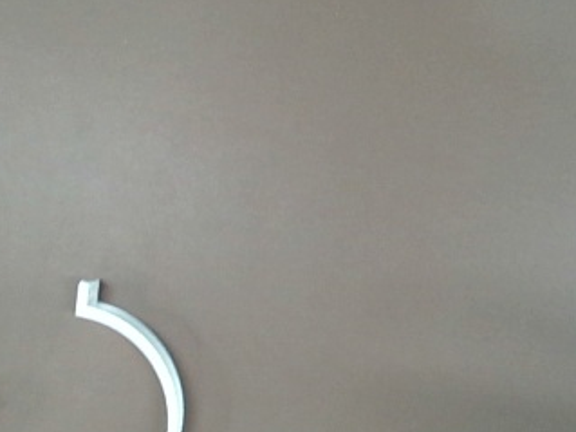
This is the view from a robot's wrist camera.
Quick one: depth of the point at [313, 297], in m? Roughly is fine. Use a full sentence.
Looking through the camera, the point at [313, 297] is about 0.53 meters away.
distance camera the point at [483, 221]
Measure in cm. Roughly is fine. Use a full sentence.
Along the camera's viewing axis, the point at [483, 221] is 52 centimeters out.
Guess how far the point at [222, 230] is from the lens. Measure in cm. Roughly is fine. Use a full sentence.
From the viewpoint of this photo, the point at [222, 230] is 53 centimeters away.
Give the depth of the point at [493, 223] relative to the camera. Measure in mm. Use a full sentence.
The point at [493, 223] sits 522 millimeters from the camera.
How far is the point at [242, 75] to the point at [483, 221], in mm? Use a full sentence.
distance from the point at [242, 75] to the point at [483, 221] is roughly 211 millimeters
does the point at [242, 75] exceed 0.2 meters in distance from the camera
yes
